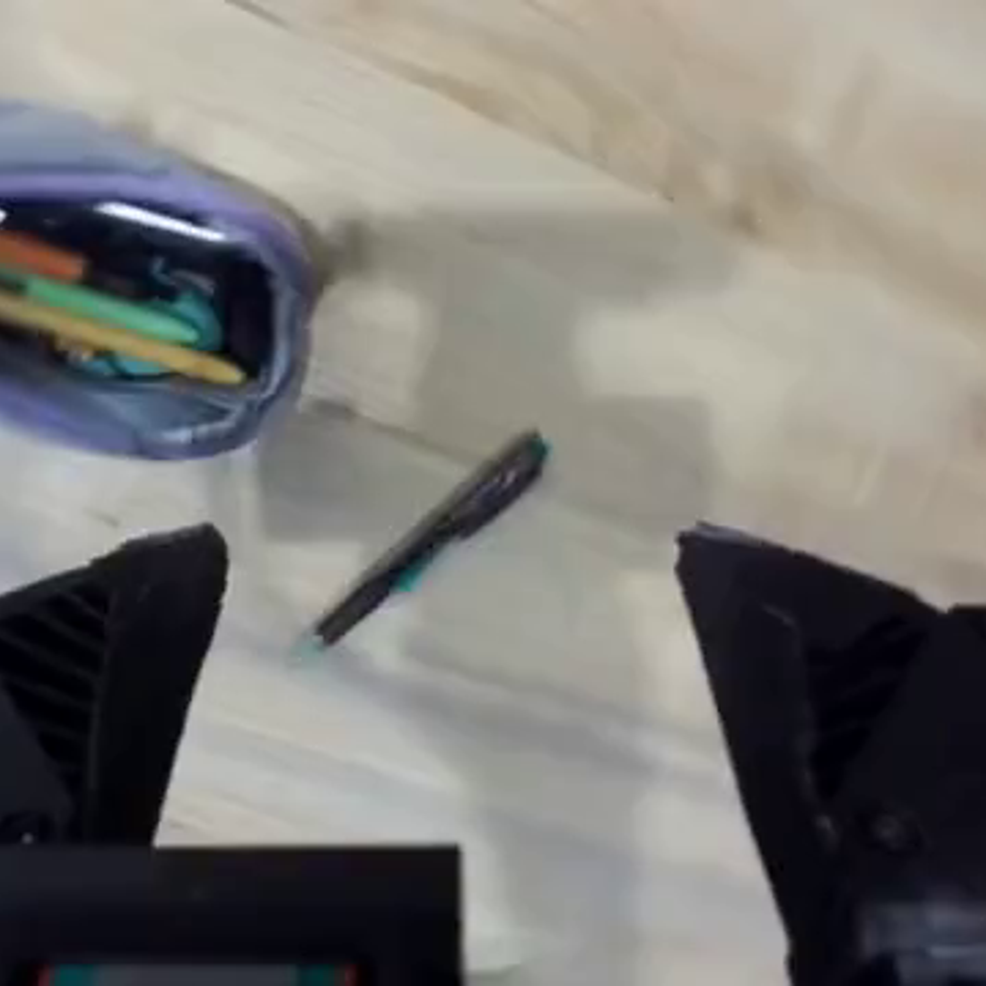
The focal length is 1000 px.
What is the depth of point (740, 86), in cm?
41.1
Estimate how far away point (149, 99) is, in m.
0.388
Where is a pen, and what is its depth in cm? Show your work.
Location: (508, 475)
Endpoints: (311, 643), (546, 442)
Apparent span = √((546 − 311)² + (643 − 442)²) = 309 px
True span ≈ 13.2 cm
Depth = focal length × true span ÷ apparent span = 1000 × 13.2 ÷ 309 = 42.7 cm
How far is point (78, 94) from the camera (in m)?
0.385
